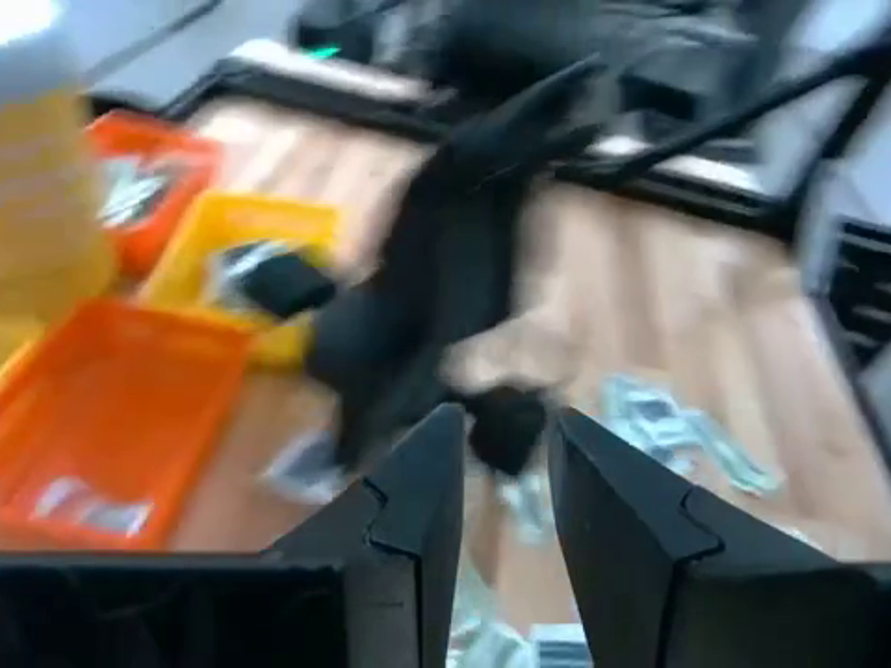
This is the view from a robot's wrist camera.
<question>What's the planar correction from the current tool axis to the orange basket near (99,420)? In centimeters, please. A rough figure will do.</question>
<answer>24 centimeters left, 12 centimeters down</answer>
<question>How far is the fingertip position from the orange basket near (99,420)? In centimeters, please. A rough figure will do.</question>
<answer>36 centimeters</answer>
